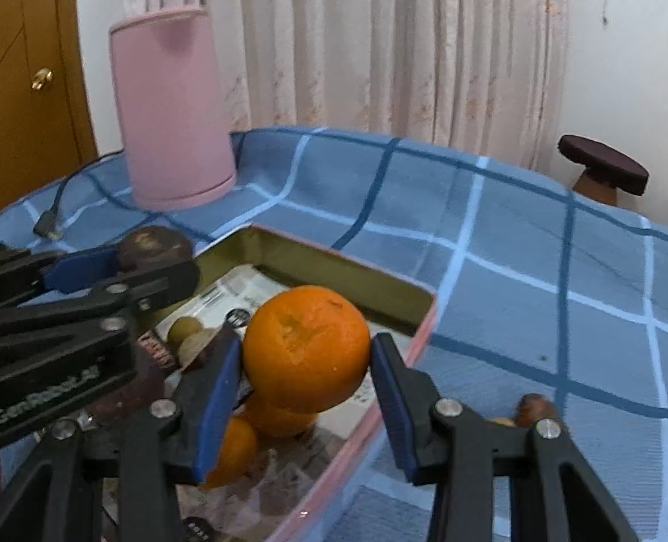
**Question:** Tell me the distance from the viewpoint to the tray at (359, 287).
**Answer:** 22.2 cm

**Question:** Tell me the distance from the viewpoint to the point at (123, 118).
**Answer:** 30.5 cm

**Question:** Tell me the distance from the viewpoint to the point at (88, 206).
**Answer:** 35.2 cm

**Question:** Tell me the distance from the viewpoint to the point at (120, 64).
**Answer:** 26.1 cm

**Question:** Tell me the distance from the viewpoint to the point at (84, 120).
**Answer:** 76.0 cm

